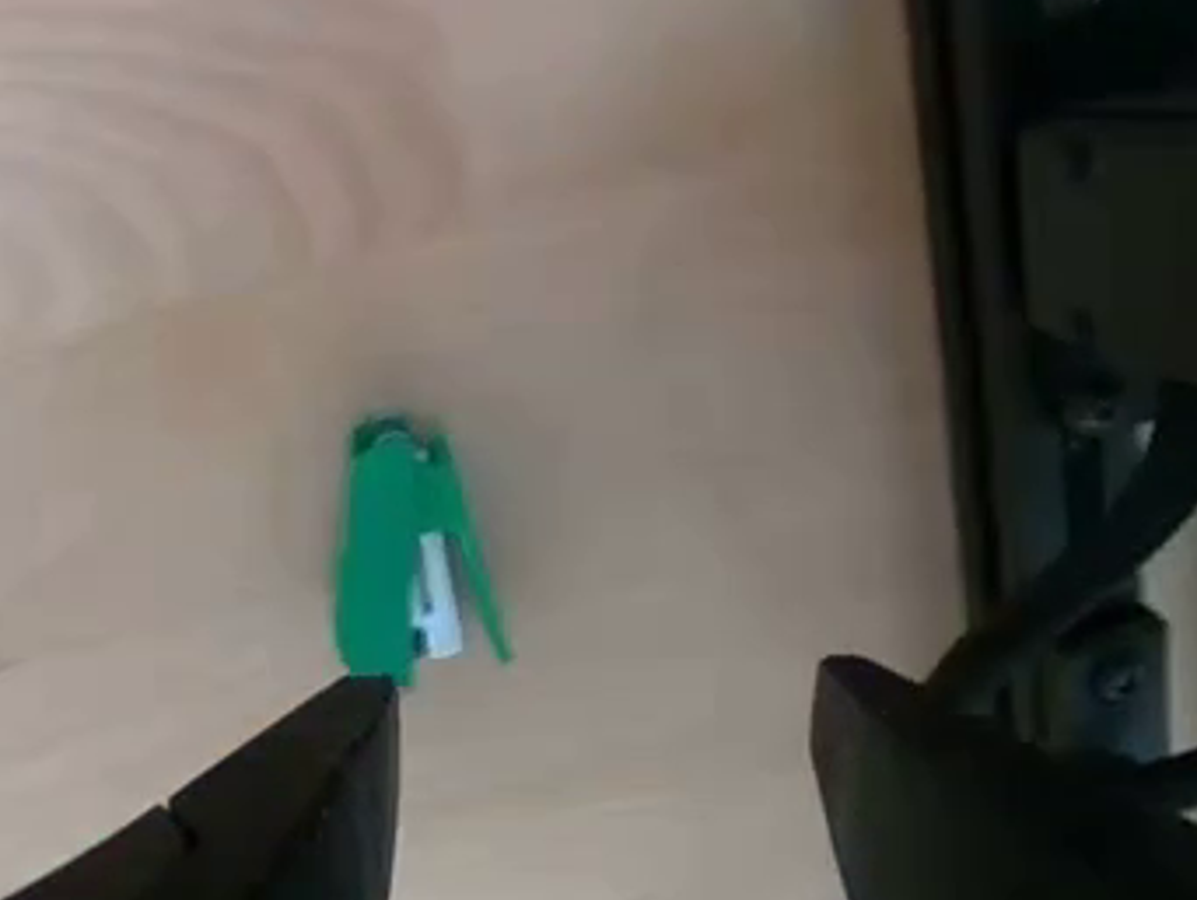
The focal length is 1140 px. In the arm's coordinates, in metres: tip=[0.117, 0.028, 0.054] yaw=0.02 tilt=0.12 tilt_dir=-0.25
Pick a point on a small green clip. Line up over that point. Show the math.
Small green clip: pixel (414, 548)
Going straight down, the gripper lands at: (518, 474)
Offset right in the image ≈ -0.016 m
Offset up in the image ≈ -0.009 m
Image right, in the arm's axes = (cos(yaw), sin(yaw)) = (cos(0.02), sin(0.02)) = (1.000, 0.020)
Image up, in the arm's axes = (-sin(yaw), cos(yaw)) = (-0.020, 1.000)
Move = offset right * image right + offset up * image up = -0.016 * (1.000, 0.020) + (-0.009) * (-0.020, 1.000) = (-0.016, -0.009) m
Target = tip + move = (0.117, 0.028) + (-0.016, -0.009) = (0.101, 0.019) m
Distance to move = sqrt((-0.016)^2 + (-0.009)^2) = 0.018 m
Lined up before moving (within 0.02 m)? 0.018 < 0.02, so yes
